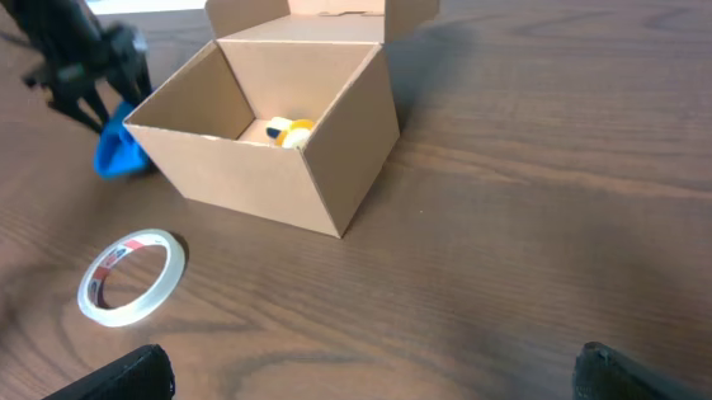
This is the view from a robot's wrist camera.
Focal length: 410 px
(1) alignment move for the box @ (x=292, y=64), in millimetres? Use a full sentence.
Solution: Before approaching the box, the arm must first move 77 mm to the left and 49 mm up.
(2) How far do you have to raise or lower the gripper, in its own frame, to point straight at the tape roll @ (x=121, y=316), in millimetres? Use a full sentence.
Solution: The up/down offset of the tape roll @ (x=121, y=316) from the tool axis, in the gripper frame, is 139 mm down.
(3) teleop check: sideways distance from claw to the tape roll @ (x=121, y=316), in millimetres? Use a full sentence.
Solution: The left/right displacement of the tape roll @ (x=121, y=316) relative to the tool tip is 209 mm to the left.
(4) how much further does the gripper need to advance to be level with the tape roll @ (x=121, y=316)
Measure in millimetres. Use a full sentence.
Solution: Along the tool axis, the tape roll @ (x=121, y=316) sits beyond the tool tip by 207 mm.
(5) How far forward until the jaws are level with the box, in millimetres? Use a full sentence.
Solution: Ignoring sideways offset, the box is ahead of the fingertips along the tool axis by 356 mm.
